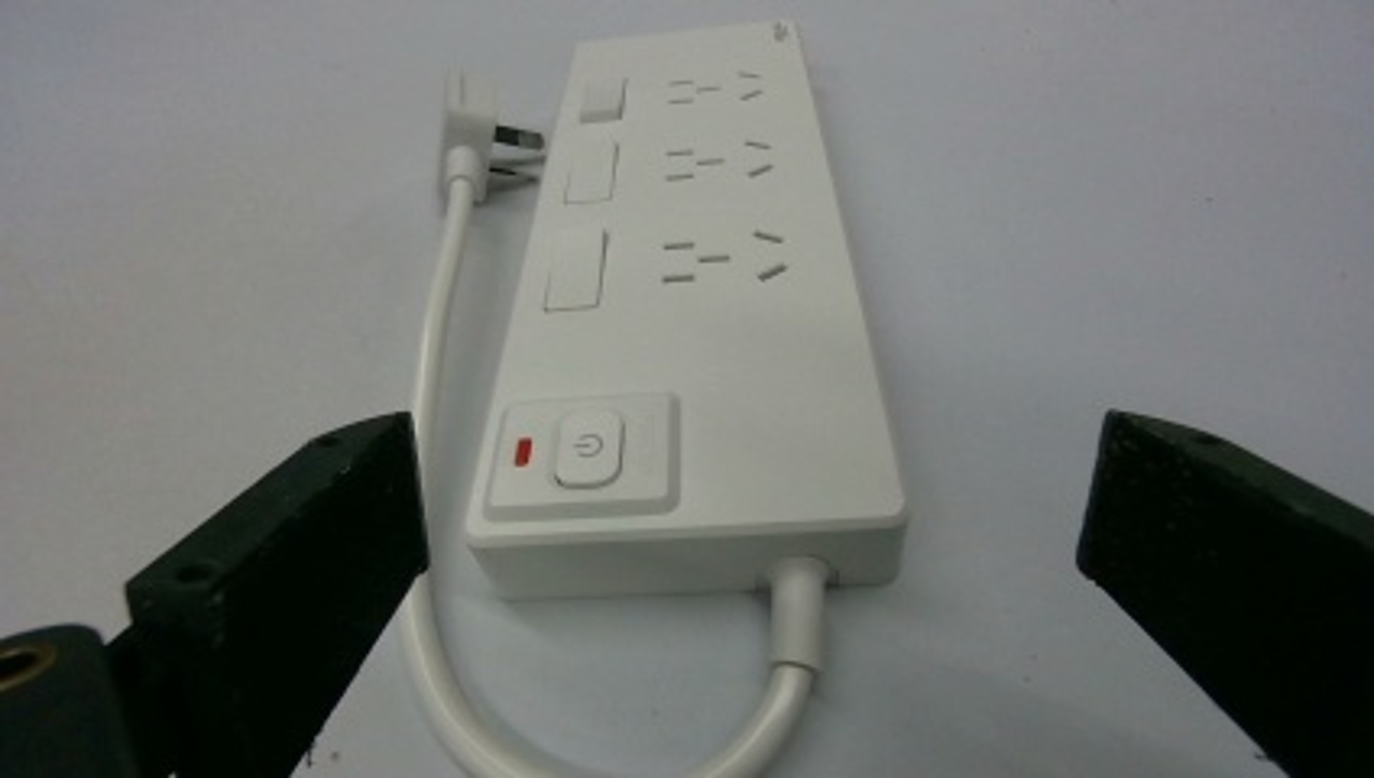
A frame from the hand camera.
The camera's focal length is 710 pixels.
**Question:** Report the vector from the camera to the power strip as three numbers in inches, with axes x right, y down, z forward.
**Answer:** (0.1, -0.6, 6.5)

**Question:** Determine the vector, in inches, from the camera's origin to the power button, with components along x right, y down, z forward.
**Answer:** (-0.8, 0.5, 5.6)

**Question:** Along the camera axes (x right, y down, z forward), how far is the red indicator from the camera in each direction? Give signed values in inches.
**Answer:** (-1.3, 0.5, 5.6)

**Question:** Estimate where the plug is relative to the camera in 3D, returning x, y, z in inches with axes x right, y down, z forward.
**Answer:** (-2.5, -3.3, 9.0)

